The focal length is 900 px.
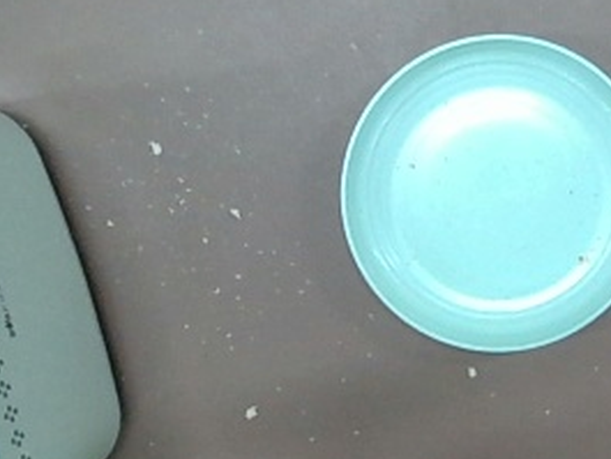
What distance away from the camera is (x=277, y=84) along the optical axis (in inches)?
23.18

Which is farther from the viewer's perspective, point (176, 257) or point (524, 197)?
point (176, 257)

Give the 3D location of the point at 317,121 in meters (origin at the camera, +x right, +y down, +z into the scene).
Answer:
(0.009, -0.069, 0.587)

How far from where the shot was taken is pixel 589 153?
0.550m

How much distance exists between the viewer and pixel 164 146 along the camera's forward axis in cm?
60.4

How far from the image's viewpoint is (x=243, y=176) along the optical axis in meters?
0.598

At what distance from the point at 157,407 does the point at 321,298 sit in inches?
5.28

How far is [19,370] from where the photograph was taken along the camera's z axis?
498mm

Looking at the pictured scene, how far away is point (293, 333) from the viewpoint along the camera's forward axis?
1.974ft

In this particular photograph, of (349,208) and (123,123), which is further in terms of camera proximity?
(123,123)

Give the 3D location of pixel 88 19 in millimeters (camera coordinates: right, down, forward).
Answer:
(-134, -132, 605)

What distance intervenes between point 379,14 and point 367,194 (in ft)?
0.374

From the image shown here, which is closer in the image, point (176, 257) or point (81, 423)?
point (81, 423)

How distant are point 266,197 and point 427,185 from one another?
0.106 metres

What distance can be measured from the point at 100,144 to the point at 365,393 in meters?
0.237

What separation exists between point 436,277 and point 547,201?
0.285ft

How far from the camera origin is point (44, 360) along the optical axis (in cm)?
52.5

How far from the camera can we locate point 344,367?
598 millimetres

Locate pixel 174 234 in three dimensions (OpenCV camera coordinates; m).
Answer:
(-0.083, 0.004, 0.609)

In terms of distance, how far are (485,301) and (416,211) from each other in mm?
74

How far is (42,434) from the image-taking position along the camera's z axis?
506 millimetres
